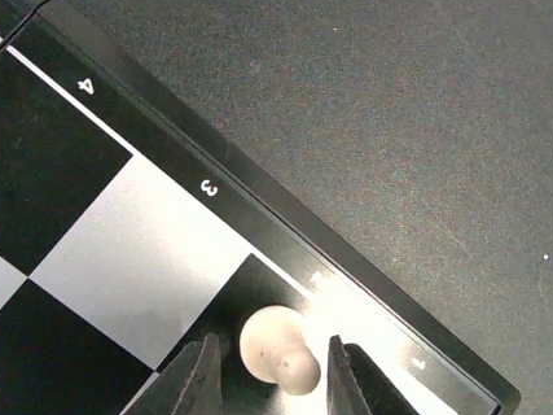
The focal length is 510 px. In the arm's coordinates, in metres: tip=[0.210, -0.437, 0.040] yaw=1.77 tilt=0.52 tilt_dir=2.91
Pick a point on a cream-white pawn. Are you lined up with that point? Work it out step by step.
Cream-white pawn: pixel (279, 346)
Where the gripper would land: (276, 370)
Offset right in the picture ≈ 0.002 m
Offset up in the picture ≈ 0.004 m
Picture right, in the arm's axes = (cos(yaw), sin(yaw)) = (cos(1.77), sin(1.77)) = (-0.198, 0.980)
Picture up, in the arm's axes = (-sin(yaw), cos(yaw)) = (-0.980, -0.198)
Move = offset right × picture right + offset up × picture up = 0.002 × (-0.198, 0.980) + 0.004 × (-0.980, -0.198) = (-0.004, 0.001) m
New position = tip + move = (0.210, -0.437) + (-0.004, 0.001) = (0.206, -0.436) m
Distance to move = √((-0.004)² + 0.001²) = 0.004 m
Lined up (within 0.02 m)? 0.004 < 0.02, so yes
